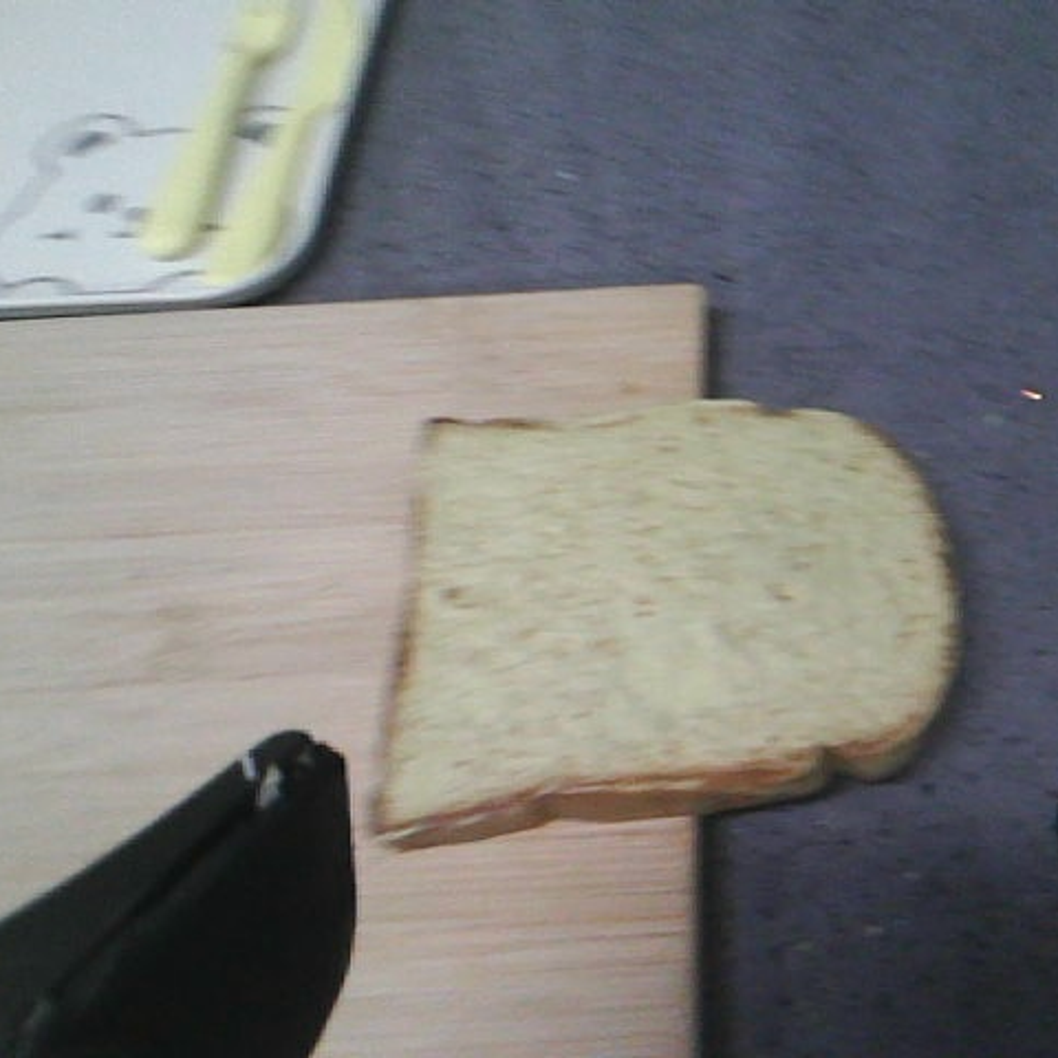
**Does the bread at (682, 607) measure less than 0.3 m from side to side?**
yep

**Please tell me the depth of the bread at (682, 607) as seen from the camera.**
28.0 cm

